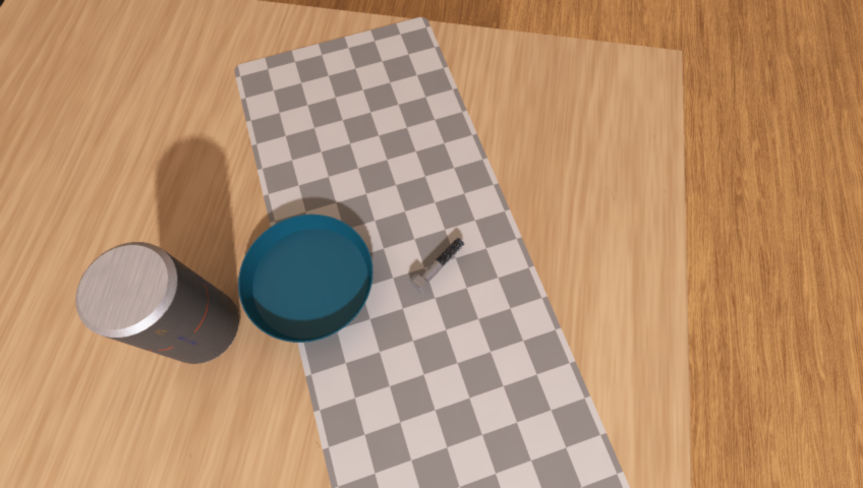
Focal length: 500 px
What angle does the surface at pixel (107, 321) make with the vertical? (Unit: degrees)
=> 90
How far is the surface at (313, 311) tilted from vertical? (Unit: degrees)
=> 90
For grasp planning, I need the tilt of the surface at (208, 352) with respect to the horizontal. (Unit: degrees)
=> 90
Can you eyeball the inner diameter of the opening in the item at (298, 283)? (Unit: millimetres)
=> 114
